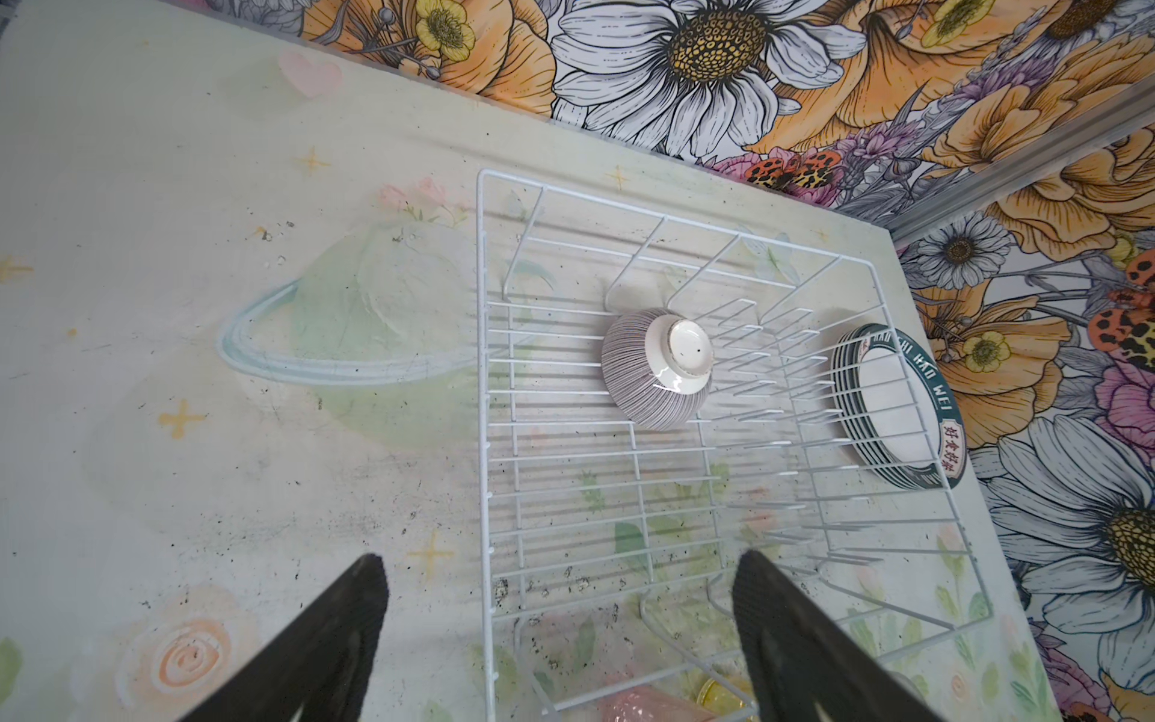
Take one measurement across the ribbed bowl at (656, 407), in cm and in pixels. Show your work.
Physical size ≈ 10.5 cm
Edges: (623, 315), (676, 426)
Apparent size = √((676 - 623)² + (426 - 315)²) = 123 px
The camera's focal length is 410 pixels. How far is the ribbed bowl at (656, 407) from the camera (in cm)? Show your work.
Depth = focal length · physical size / apparent size = 410 · 10.5 / 123 = 35.0 cm
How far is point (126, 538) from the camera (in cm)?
24.0
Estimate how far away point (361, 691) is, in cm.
8.5
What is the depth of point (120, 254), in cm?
28.1
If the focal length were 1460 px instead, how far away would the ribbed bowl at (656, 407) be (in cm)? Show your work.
Depth = focal length · physical size / apparent size = 1460 · 10.5 / 123 = 124.6 cm
